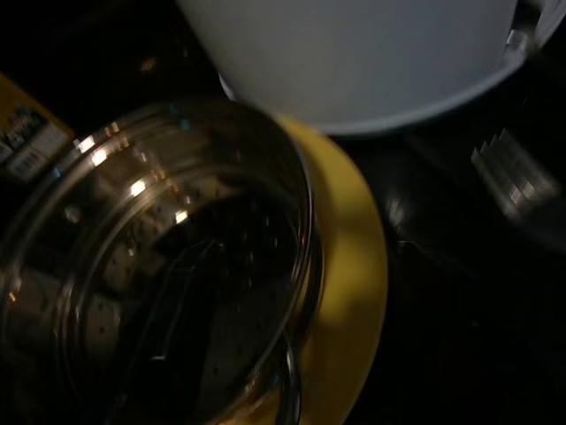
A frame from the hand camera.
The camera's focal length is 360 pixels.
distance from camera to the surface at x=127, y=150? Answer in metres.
approx. 0.180 m
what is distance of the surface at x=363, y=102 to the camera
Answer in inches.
approx. 7.8 in
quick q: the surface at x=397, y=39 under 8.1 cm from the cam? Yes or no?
no
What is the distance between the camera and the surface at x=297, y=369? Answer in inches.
approx. 3.4 in
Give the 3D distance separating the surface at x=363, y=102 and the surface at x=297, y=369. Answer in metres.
approx. 0.153 m
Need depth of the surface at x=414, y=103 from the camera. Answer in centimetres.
approx. 19.2 cm
